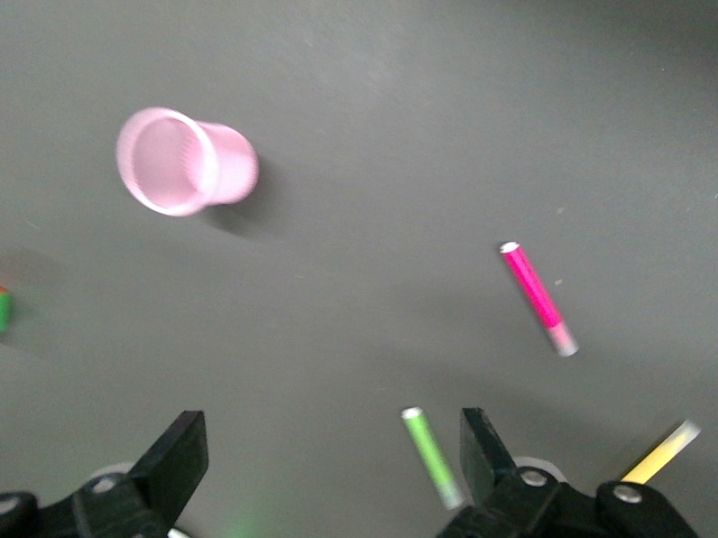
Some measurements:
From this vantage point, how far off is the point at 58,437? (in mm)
595 millimetres.
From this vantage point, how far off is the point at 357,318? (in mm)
479 millimetres.
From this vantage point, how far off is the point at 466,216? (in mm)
435 millimetres.
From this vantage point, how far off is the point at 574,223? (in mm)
419 millimetres.
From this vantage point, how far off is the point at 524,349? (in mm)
455 millimetres.
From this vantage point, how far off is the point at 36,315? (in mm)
555 millimetres.
